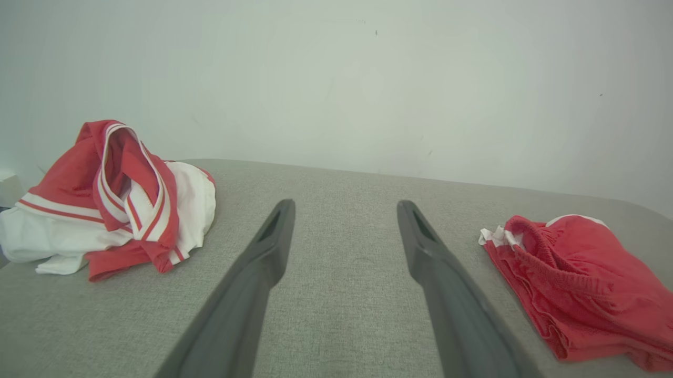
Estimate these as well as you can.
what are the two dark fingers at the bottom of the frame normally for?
gripping and picking up objects
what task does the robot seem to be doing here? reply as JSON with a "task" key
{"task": "handling or folding clothes"}
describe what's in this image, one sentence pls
A gripper's two dark fingers reach over a grey surface with a crumpled red and white striped cloth item on the left and a bunched-up red one on the right, against a pale wall.
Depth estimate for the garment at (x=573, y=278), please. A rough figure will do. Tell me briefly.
Roughly 8 inches from the viewpoint.
